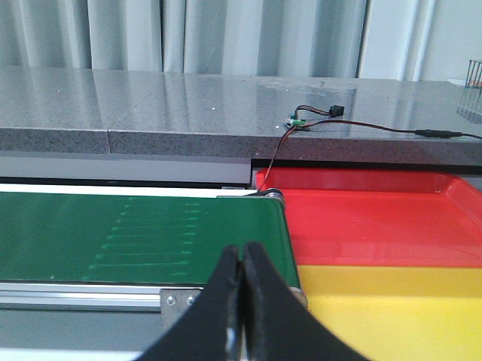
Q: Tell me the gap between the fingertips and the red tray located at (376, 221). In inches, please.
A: 17.5 in
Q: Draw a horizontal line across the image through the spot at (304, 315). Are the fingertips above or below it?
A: above
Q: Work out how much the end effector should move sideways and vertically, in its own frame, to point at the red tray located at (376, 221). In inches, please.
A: 7.3 in right; 6.9 in down
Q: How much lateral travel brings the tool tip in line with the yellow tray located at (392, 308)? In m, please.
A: 0.144 m right
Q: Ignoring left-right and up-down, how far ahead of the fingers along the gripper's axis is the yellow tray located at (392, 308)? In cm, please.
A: 19.6 cm
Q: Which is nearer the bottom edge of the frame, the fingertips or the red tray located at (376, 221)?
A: the fingertips
